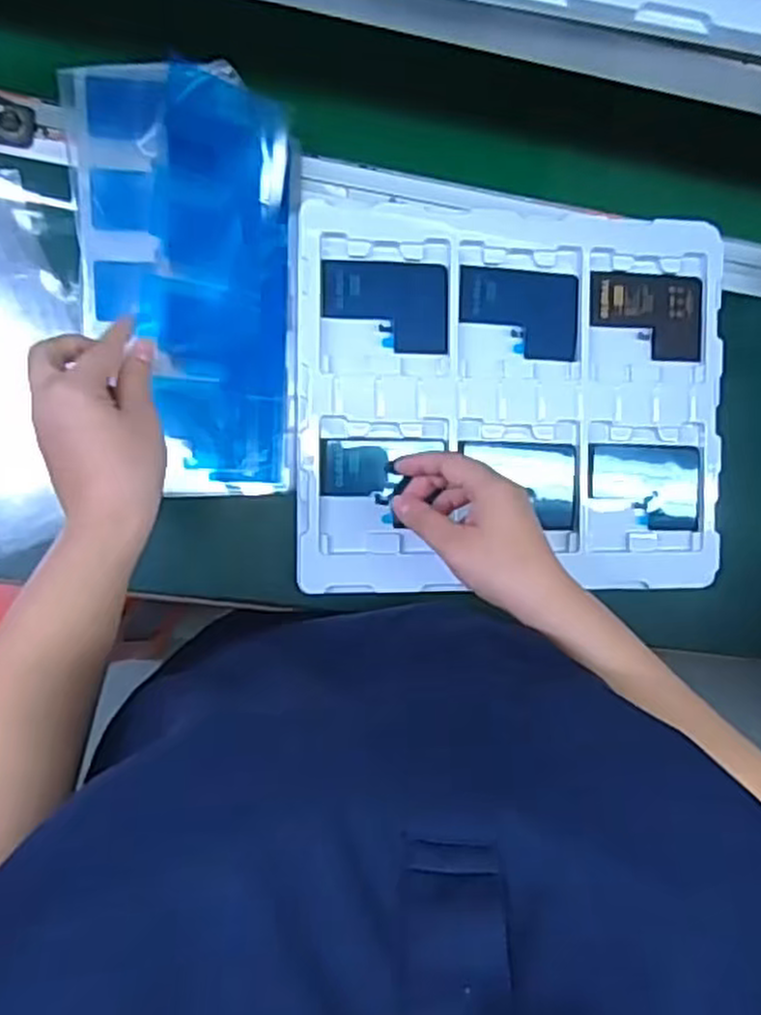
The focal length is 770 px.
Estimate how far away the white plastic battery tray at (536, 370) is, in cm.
57.1
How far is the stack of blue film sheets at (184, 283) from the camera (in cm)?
52.1
